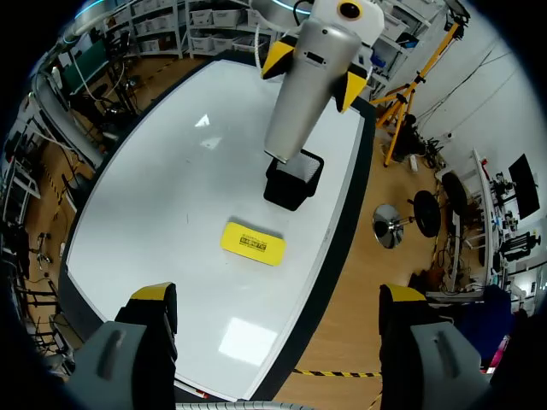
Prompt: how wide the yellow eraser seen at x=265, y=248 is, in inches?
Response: Edge to edge, the yellow eraser seen at x=265, y=248 spans 1.8 in.

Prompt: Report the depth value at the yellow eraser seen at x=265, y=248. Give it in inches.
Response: From the viewpoint of this photo, the yellow eraser seen at x=265, y=248 is 12.0 in away.

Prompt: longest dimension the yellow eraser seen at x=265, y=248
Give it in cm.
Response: In the real world, the longest dimension of the yellow eraser seen at x=265, y=248 is about 10.8 cm.

